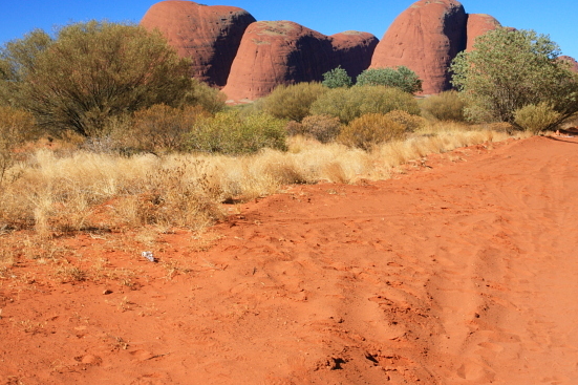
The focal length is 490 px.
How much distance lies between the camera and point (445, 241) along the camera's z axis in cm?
666

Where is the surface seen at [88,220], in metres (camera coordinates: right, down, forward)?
(-2.46, 0.35, 5.97)

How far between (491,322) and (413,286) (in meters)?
0.80

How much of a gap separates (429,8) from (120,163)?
6256 centimetres

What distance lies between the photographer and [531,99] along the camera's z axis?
74.6 feet

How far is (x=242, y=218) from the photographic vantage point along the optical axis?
6.72m

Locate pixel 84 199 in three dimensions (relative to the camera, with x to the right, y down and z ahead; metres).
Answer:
(-2.84, 0.10, 6.76)

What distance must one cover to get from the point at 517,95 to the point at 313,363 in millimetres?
22745

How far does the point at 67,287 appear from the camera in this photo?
4034 millimetres

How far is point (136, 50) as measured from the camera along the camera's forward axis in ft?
51.4

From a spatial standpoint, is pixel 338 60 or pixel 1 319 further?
pixel 338 60

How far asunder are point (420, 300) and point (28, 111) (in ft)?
50.1

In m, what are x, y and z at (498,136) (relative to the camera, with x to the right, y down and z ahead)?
(8.34, -2.21, 19.77)

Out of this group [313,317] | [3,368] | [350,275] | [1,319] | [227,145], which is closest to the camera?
[3,368]

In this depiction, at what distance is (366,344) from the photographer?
12.3 feet

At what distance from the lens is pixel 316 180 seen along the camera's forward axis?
9.83 m

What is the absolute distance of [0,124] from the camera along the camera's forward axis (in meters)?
13.0

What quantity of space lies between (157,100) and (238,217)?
11.5 m

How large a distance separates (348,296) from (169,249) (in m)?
2.00

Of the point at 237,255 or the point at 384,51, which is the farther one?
the point at 384,51

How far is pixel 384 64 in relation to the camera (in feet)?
205

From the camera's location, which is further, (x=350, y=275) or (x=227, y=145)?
(x=227, y=145)

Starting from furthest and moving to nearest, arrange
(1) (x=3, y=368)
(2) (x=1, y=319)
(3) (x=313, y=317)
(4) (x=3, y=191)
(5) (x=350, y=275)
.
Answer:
(4) (x=3, y=191) → (5) (x=350, y=275) → (3) (x=313, y=317) → (2) (x=1, y=319) → (1) (x=3, y=368)
